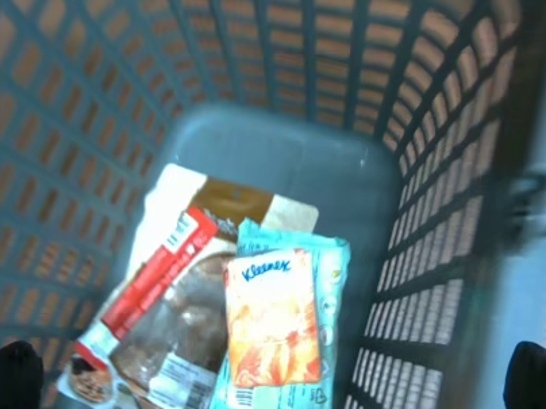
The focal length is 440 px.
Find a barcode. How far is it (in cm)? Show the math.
Position in the image: (187, 224)
Edges: (166, 246), (192, 218)
Apparent size = sqrt((192 - 166)^2 + (246 - 218)^2) = 38 px
True size: about 3.3 cm
Distance = focal length * true size / apparent size = 440 * 3.3 / 38 = 38.2 cm
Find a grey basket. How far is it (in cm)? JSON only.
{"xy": [52, 80], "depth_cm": 28.8}
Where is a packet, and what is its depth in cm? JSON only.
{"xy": [292, 406], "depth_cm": 25.6}
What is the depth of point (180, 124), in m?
0.44
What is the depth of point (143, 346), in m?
0.36
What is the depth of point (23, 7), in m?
0.25
